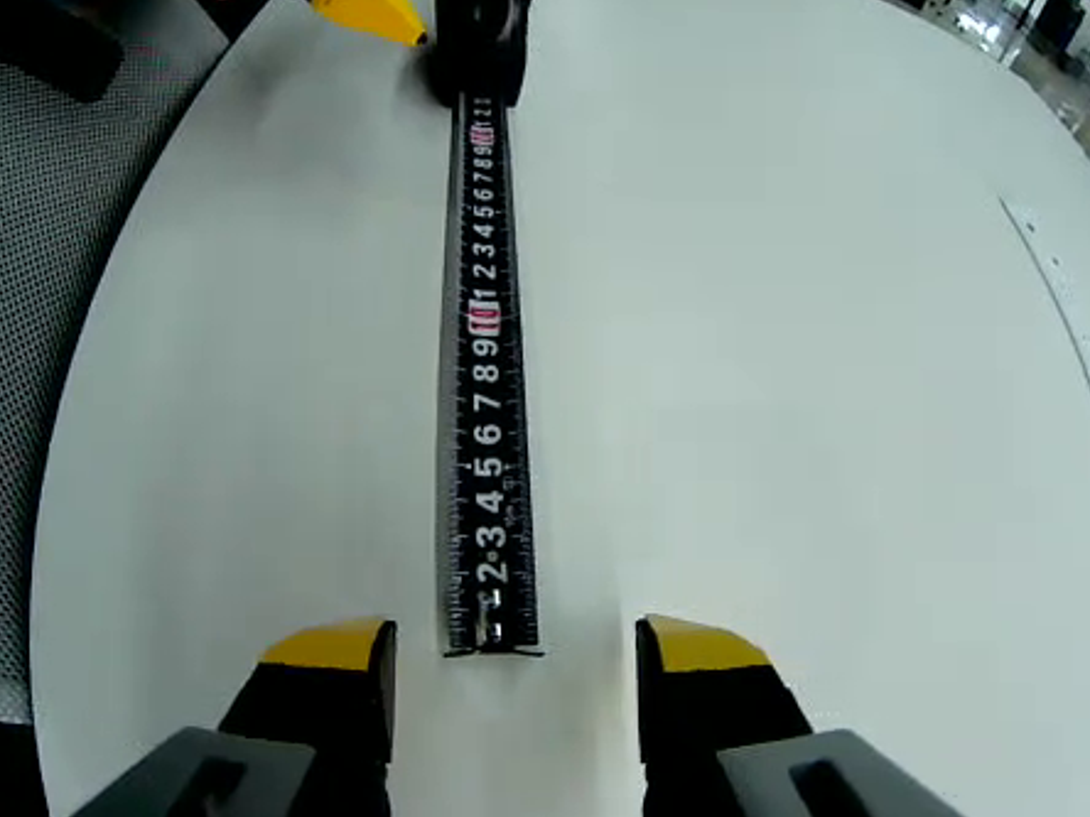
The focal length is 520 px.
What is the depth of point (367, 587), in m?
0.14
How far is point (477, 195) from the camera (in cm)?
19.5
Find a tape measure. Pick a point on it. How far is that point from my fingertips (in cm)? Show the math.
Where the fingertips would meet: at (515, 616), depth: about 12.5 cm
Tape measure: at (489, 550), depth: about 13.6 cm
Forward = object depth - fingertip depth = 13.6 - 12.5 = 1.1 cm
Right of the fingertips: about -0.7 cm
Down from the fingertips: about -1.5 cm
Total distance = sqrt(forward^2 + right^2 + down^2) = sqrt(1.1^2 + (-0.7)^2 + (-1.5)^2) = 2.0 cm
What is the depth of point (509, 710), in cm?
12.8
